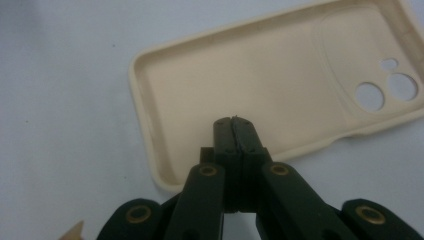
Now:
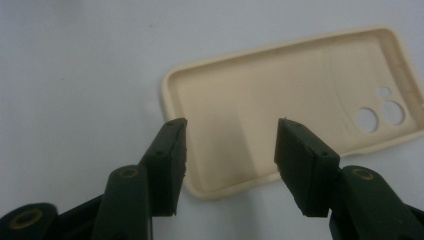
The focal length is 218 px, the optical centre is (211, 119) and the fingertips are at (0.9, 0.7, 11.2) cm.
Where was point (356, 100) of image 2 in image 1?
[355, 75]
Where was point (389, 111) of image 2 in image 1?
[398, 85]
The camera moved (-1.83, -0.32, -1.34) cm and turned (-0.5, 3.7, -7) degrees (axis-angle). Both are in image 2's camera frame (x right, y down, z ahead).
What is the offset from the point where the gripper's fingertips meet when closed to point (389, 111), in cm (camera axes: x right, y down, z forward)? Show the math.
Match in image 1: (398, 85)
Lens distortion: small
Without the rotation = (398, 85) rotated by (0.5, -3.7, 7) degrees = (378, 106)
Parallax in x = 378 - 389 = -11 px
Pixels from centre = 378 - 211 = 167 px
Depth = (focal length * move right - pixels from centre * move ahead) / parallax = (218 * (-1.83) - 167 * (-1.34)) / (-11) = (-398.94 - (-223.78)) / (-11) = -175.16 / (-11) = 15.9 cm
Right of the camera = (x - centre x) * depth / focal length = (389 - 211) * 15.9 / 218 = 13.0 cm
Down from the camera = (y - centre y) * depth / focal length = (111 - 119) * 15.9 / 218 = -0.6 cm
Offset = (right, down, depth) - fingertips = (13.0, -0.6, 15.9) - (0.9, 0.7, 11.2) = (12.1, -1.3, 4.7) cm
Would the fingertips close on that exact spot? no
